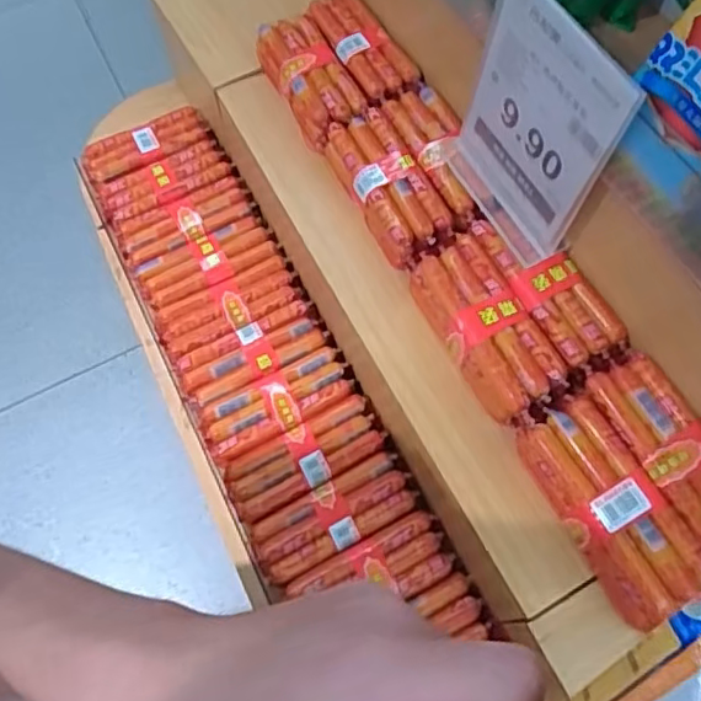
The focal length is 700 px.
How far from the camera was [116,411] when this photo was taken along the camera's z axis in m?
1.642

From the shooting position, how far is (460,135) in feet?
2.202

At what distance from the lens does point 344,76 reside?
2.411 feet

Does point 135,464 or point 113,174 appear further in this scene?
point 135,464

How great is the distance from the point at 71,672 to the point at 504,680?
14.1 centimetres

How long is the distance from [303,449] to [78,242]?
1491 millimetres

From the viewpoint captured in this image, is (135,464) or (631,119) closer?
(631,119)

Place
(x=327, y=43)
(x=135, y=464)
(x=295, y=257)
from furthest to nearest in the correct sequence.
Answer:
(x=135, y=464) > (x=295, y=257) > (x=327, y=43)

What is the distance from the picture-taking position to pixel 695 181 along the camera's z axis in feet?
1.545

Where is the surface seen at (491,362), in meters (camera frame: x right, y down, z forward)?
(0.118, 0.004, 0.616)

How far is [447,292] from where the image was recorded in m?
0.645

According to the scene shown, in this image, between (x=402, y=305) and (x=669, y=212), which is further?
(x=402, y=305)

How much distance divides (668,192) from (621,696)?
397 millimetres

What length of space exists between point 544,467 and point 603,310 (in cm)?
15.1

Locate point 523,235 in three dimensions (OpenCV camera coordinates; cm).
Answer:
(15.9, -11.2, 65.1)

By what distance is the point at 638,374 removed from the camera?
617mm

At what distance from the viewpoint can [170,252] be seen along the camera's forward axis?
85.2 centimetres

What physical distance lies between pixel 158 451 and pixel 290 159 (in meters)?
0.994

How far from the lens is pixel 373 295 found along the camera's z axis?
72.5 centimetres

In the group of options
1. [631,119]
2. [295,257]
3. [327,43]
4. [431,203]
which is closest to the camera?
[631,119]

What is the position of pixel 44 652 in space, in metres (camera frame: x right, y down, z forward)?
(-0.105, 0.100, 0.255)

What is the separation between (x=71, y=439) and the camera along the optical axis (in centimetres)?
163.2

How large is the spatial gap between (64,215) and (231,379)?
4.944ft
